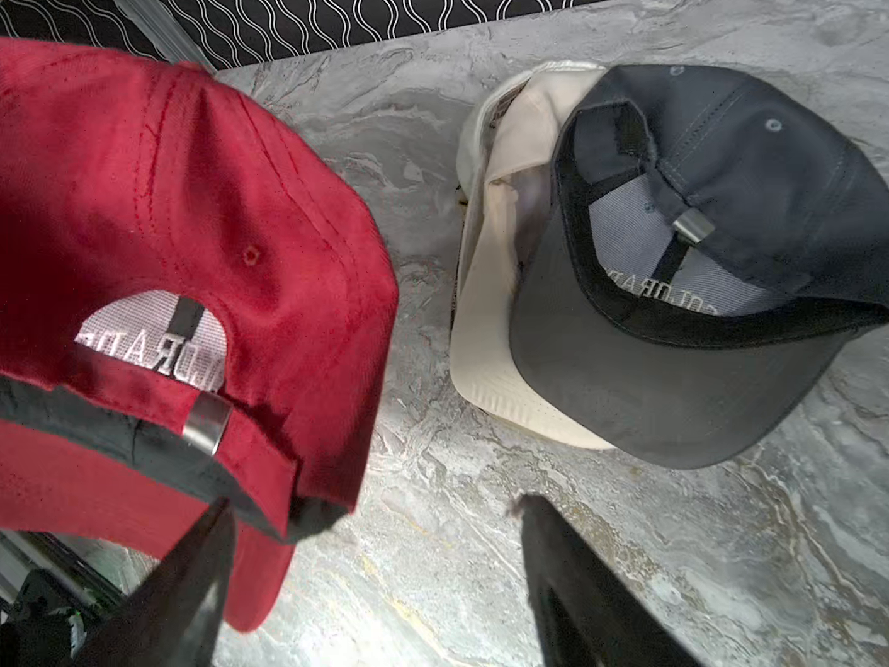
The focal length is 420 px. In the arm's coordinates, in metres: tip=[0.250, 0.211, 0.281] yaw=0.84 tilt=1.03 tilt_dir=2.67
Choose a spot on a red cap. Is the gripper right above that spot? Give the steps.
Red cap: at (24, 182)
Where the gripper would land: (525, 533)
Offset right in the image ≈ -0.125 m
Offset up in the image ≈ 0.100 m
Image right, in the arm's axes = (cos(yaw), sin(yaw)) = (cos(0.84), sin(0.84)) = (0.667, 0.745)
Image up, in the arm's axes = (-sin(yaw), cos(yaw)) = (-0.745, 0.667)
Move = offset right × image right + offset up × image up = -0.125 × (0.667, 0.745) + 0.100 × (-0.745, 0.667) = (-0.158, -0.026) m
Goal = tip + move = (0.250, 0.211) + (-0.158, -0.026) = (0.092, 0.185) m
Distance to move = √((-0.158)² + (-0.026)²) = 0.160 m
Lined up (within 0.02 m)? 0.160 ≥ 0.02, so no
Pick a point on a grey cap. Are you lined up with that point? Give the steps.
Grey cap: at (717, 261)
Where the gripper would land: (525, 533)
Offset right in the image ≈ 0.156 m
Offset up in the image ≈ 0.152 m
Image right, in the arm's axes = (cos(yaw), sin(yaw)) = (cos(0.84), sin(0.84)) = (0.667, 0.745)
Image up, in the arm's axes = (-sin(yaw), cos(yaw)) = (-0.745, 0.667)
Move = offset right × image right + offset up × image up = 0.156 × (0.667, 0.745) + 0.152 × (-0.745, 0.667) = (-0.009, 0.218) m
Goal = tip + move = (0.250, 0.211) + (-0.009, 0.218) = (0.241, 0.429) m
Distance to move = √((-0.009)² + 0.218²) = 0.218 m
Lined up (within 0.02 m)? 0.218 ≥ 0.02, so no
